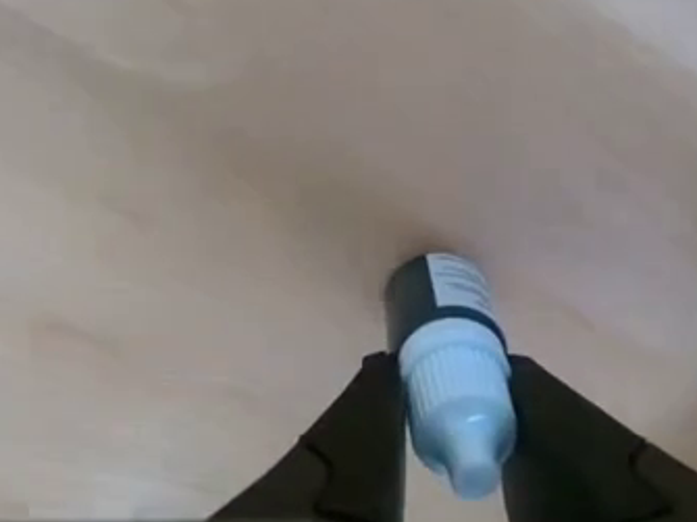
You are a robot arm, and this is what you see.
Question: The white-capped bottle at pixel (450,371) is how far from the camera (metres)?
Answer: 0.092 m

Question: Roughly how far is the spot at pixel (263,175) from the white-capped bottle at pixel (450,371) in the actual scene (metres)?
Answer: 0.050 m

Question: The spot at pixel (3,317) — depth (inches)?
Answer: 5.1 in

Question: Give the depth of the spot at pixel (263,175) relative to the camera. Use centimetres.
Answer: 11.9 cm

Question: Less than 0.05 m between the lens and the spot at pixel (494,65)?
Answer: No

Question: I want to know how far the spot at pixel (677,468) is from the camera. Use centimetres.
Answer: 6.7 cm

